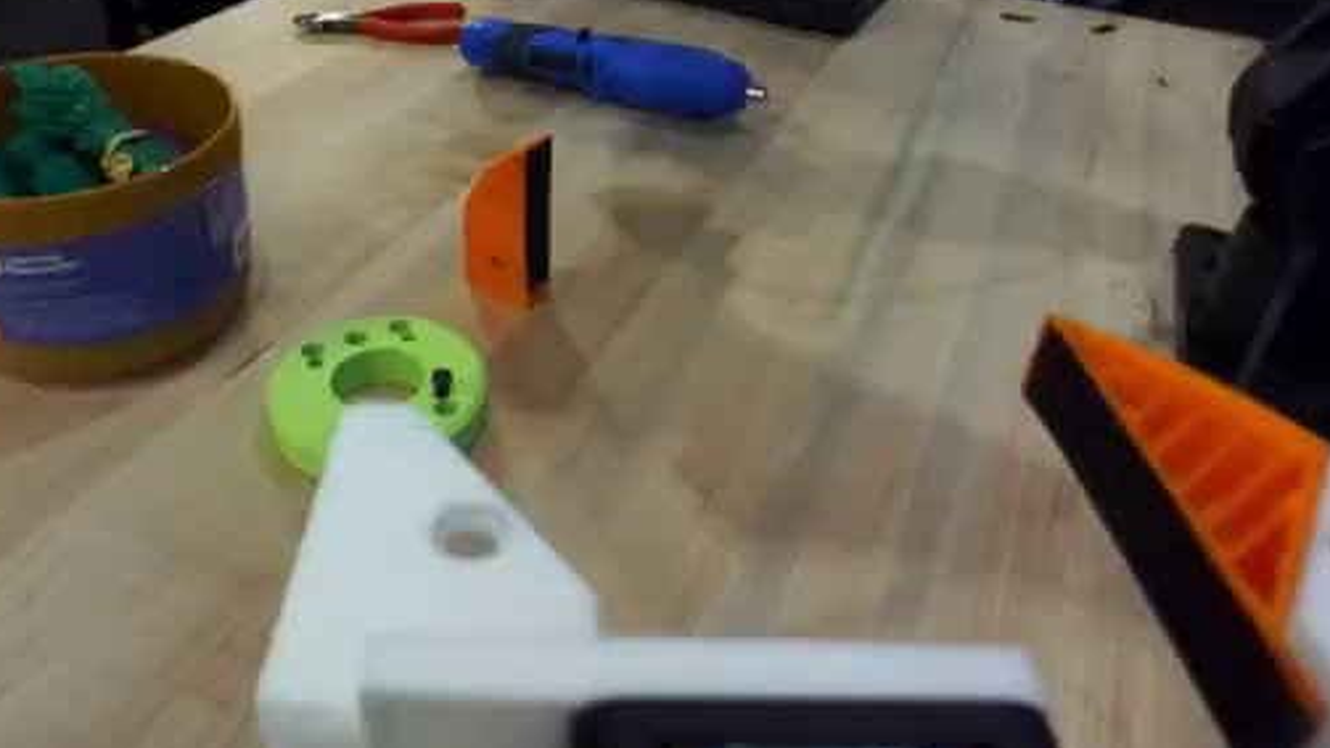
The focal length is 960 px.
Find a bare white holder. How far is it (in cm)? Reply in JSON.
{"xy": [424, 580], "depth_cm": 12.6}
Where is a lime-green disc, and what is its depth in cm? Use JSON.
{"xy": [379, 384], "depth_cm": 41.7}
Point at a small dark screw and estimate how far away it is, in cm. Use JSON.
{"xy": [437, 379], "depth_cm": 38.8}
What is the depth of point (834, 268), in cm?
51.2
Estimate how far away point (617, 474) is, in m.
0.386
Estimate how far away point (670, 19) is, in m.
0.807
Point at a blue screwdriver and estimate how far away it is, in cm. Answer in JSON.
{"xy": [612, 64], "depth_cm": 64.0}
